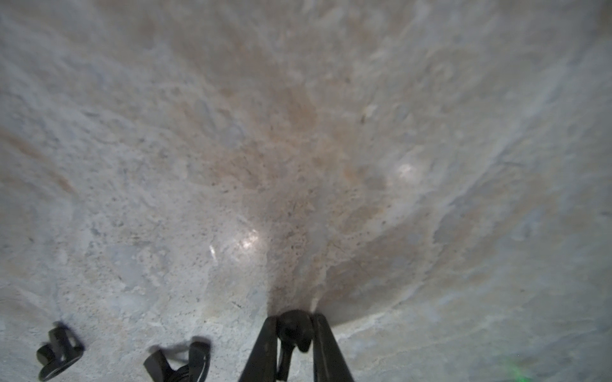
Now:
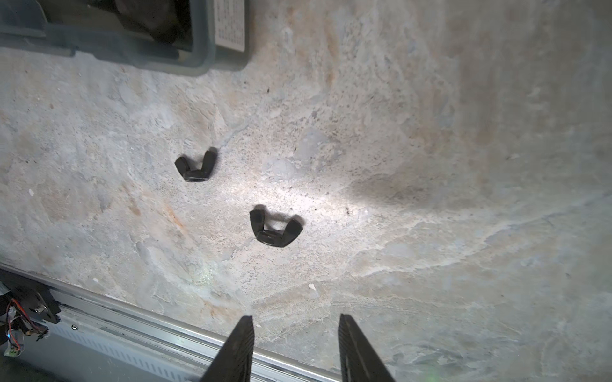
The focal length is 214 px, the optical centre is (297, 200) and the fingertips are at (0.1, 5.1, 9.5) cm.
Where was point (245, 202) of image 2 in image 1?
[137, 351]
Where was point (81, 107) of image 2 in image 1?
out of view
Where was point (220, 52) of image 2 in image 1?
out of view
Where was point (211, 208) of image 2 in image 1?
[117, 372]
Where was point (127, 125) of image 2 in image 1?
out of view
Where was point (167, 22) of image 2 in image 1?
out of view
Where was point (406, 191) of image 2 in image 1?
[276, 246]
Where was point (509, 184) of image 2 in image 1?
[399, 153]
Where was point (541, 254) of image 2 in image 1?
[536, 210]
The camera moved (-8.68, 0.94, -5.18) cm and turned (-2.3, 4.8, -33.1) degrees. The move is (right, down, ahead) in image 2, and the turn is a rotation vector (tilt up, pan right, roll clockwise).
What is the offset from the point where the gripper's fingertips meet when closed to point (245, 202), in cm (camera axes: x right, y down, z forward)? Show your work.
In image 1: (137, 351)
Lens distortion: small
Corrected for the turn = (137, 351) rotated by (2.3, -4.8, 33.1) degrees = (51, 228)
Shift in x = 51 - 245 = -194 px
Pixels from centre = 51 - 297 = -246 px
Depth = (focal length * move right - pixels from centre * move ahead) / shift = (214 * (-8.68) - (-246) * (-5.18)) / (-194) = (-1857.52 - 1274.28) / (-194) = -3131.8 / (-194) = 16.1 cm
Right of the camera = (x - centre x) * depth / focal length = (245 - 297) * 16.1 / 214 = -3.9 cm
Down from the camera = (y - centre y) * depth / focal length = (202 - 200) * 16.1 / 214 = 0.2 cm
Offset = (right, down, depth) - fingertips = (-3.9, 0.2, 16.1) - (0.1, 5.1, 9.5) = (-4.0, -4.9, 6.6) cm
Between the fingers? no
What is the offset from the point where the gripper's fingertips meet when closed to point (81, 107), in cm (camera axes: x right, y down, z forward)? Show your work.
In image 1: out of view, so can't triangulate
Depth ≈ 17.2 cm
Right of the camera ≈ -17.4 cm
Down from the camera ≈ -7.1 cm
Offset = (right, down, depth) - fingertips = (-17.4, -7.1, 17.2) - (0.1, 5.1, 9.5) = (-17.5, -12.2, 7.7) cm
Between the fingers? no
